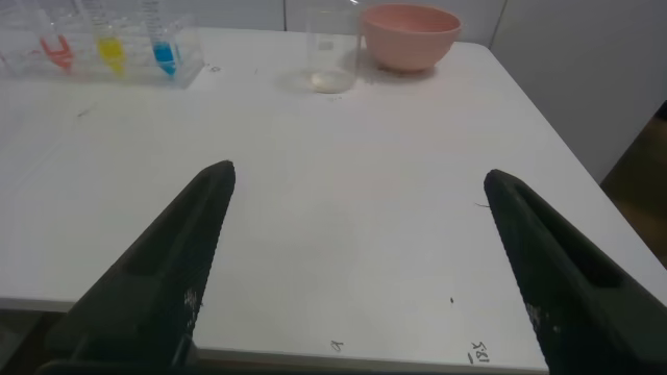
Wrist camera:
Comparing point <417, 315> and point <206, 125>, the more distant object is point <206, 125>.
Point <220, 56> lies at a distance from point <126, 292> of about fifty-five centimetres.
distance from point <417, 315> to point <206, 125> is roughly thirty-one centimetres
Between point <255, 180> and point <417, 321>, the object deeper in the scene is point <255, 180>.
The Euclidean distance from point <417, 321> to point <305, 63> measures forty-four centimetres.
